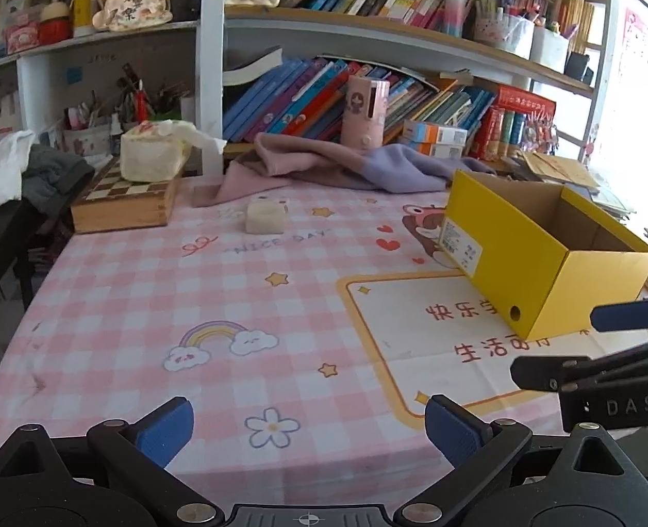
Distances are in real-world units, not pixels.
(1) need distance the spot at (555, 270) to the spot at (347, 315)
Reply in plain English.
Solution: From the spot at (555, 270) to the spot at (347, 315) it is 0.219 m.
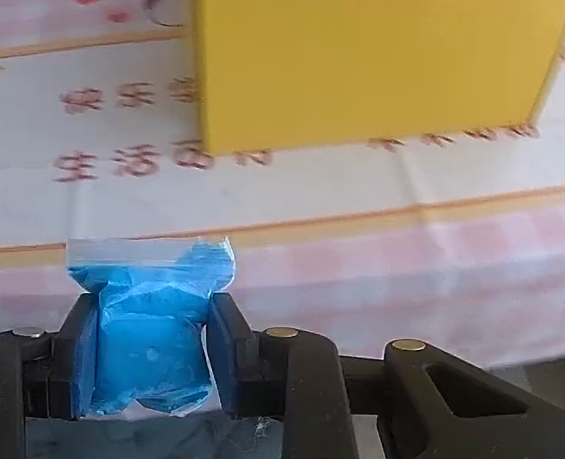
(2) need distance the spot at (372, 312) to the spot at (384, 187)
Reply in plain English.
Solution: From the spot at (372, 312) to the spot at (384, 187) it is 0.076 m.
